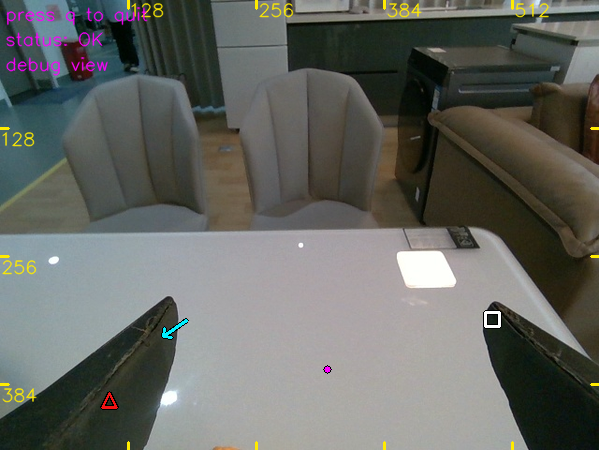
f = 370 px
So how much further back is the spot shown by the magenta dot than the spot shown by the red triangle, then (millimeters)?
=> approximately 436 millimetres
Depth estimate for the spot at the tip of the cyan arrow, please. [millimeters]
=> approximately 89 millimetres
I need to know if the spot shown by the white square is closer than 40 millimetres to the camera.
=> no
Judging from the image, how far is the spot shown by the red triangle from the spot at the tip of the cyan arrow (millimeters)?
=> approximately 21 millimetres
